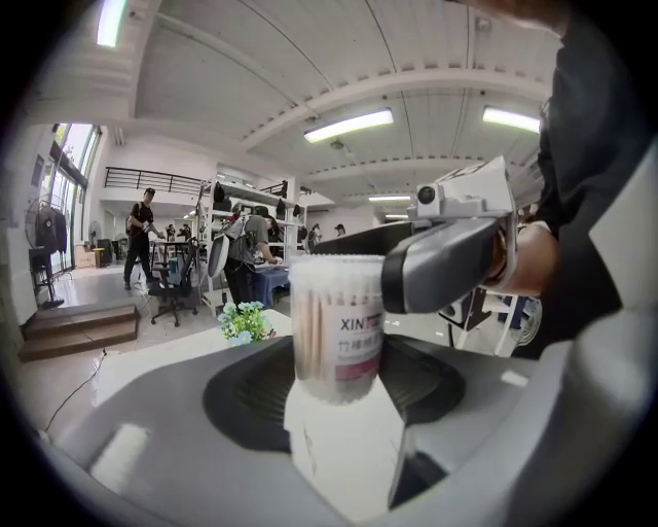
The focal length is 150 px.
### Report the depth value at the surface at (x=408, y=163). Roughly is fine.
2.6 m

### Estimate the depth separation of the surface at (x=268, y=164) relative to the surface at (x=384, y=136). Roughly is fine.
0.8 m

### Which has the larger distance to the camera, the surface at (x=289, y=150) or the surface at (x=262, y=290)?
the surface at (x=289, y=150)

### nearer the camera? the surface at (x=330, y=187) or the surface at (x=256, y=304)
the surface at (x=256, y=304)

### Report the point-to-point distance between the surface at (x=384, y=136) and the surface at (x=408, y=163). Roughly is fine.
0.9 m

